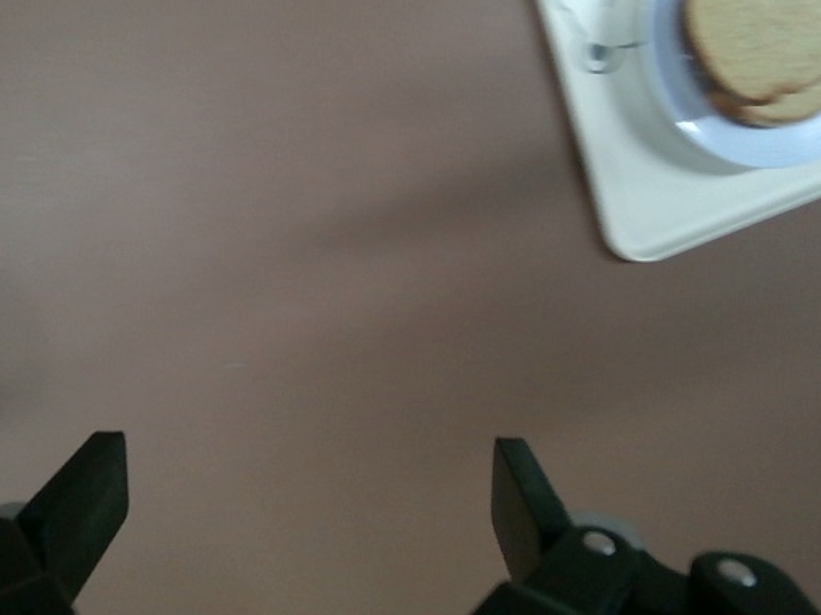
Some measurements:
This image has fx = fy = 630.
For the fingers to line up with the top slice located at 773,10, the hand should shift 0.288 metres to the right.
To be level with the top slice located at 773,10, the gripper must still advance 0.261 metres.
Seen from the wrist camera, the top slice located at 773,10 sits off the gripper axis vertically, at 0.189 metres up.
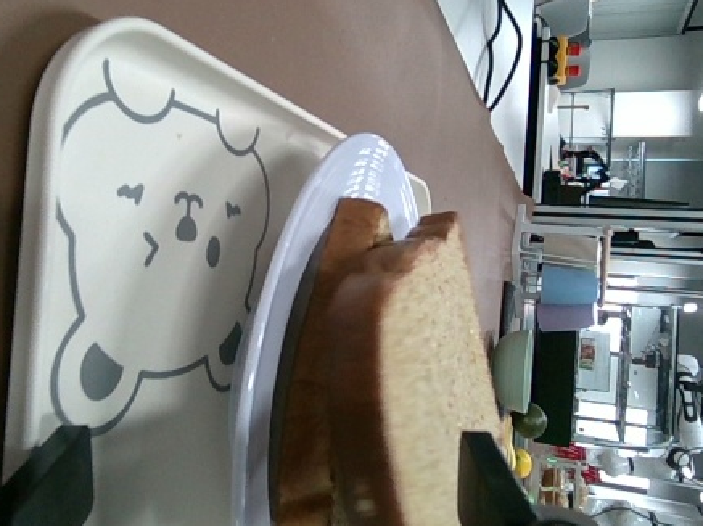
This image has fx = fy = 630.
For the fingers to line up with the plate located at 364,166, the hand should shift 0.030 metres to the right.
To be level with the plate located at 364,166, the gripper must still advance 0.104 metres.
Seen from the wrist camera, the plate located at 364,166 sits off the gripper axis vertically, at 0.080 metres up.
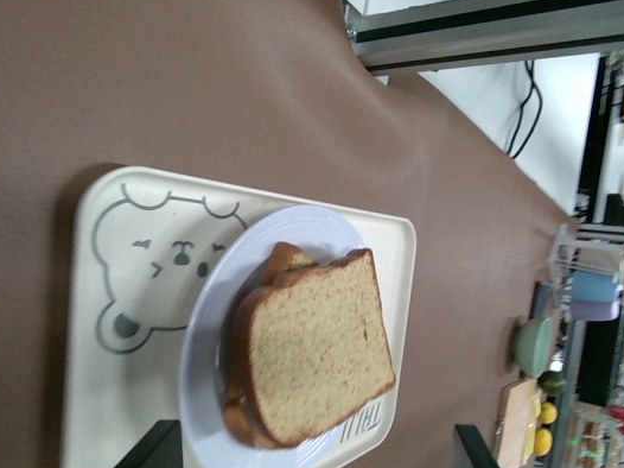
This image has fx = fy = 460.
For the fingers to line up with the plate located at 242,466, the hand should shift 0.066 metres to the left.
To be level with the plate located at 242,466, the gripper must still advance 0.159 metres.
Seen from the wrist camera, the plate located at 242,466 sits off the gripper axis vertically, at 0.090 metres down.
